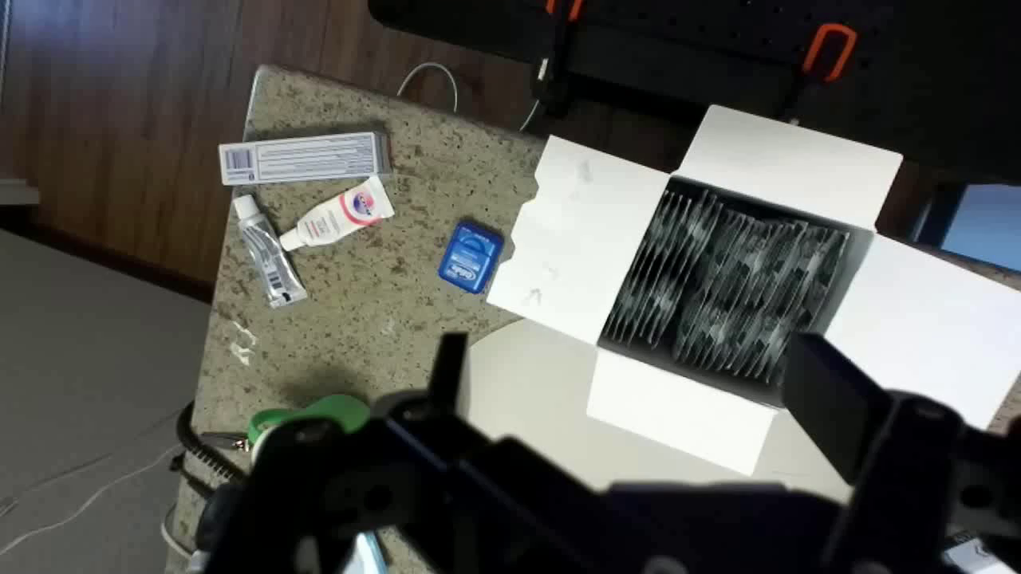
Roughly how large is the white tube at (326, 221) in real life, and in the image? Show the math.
Physical size ≈ 10.1 cm
Opposite edges: (280, 243), (386, 194)
Size in the image = √((386 − 280)² + (243 − 194)²) = 117 px
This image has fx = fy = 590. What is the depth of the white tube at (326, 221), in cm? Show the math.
Distance from the camera = focal length × physical size / size in the image = 590 × 10.1 / 117 = 50.9 cm
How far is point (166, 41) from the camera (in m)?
1.42
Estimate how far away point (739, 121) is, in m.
0.28
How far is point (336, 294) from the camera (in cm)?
51.0
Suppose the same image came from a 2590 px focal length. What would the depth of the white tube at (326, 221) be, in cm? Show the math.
Distance from the camera = focal length × physical size / size in the image = 2590 × 10.1 / 117 = 223.6 cm
